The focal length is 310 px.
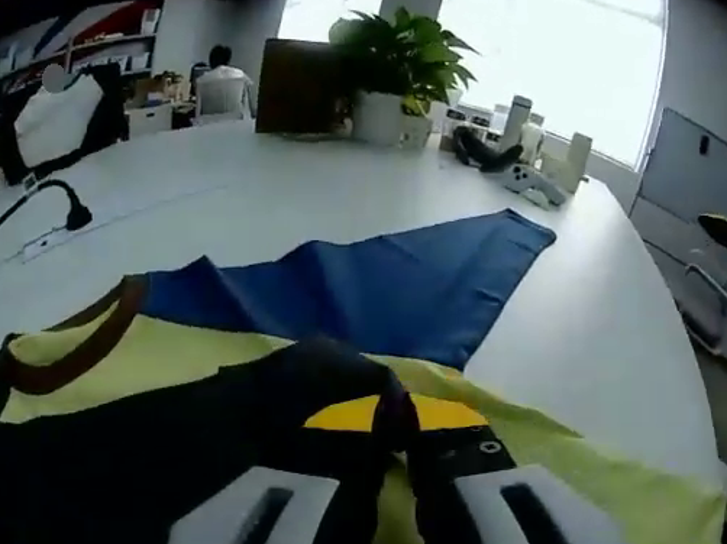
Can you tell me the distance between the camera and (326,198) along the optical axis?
34.4 cm

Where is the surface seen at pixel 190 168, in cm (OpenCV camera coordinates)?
(-27.5, -15.6, 40.0)

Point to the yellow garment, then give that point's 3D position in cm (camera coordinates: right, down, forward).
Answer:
[186, 360], at (-9.2, 4.6, 13.2)

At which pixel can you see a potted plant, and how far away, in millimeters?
(396, 71), 566 millimeters

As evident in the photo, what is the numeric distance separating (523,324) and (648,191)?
183.7 cm

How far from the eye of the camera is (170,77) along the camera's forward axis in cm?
191.4

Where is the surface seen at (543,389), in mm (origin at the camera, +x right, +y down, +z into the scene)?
(102, 70, 145)

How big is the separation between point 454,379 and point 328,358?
0.203ft

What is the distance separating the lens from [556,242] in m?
0.338

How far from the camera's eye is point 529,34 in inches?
56.51

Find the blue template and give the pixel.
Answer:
(374, 278)

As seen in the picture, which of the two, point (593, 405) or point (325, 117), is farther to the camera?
point (325, 117)

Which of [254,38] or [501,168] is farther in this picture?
[254,38]

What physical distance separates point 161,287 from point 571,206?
2.318 ft

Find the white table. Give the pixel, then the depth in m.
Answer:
(258,198), 0.322 m

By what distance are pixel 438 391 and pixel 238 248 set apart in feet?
0.606

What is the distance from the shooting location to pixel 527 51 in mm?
1512

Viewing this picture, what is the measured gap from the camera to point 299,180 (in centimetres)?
39.1

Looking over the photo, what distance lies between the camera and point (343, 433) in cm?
7.9

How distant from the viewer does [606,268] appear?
0.977ft

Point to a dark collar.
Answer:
(94, 349)

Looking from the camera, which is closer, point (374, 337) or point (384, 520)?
point (384, 520)
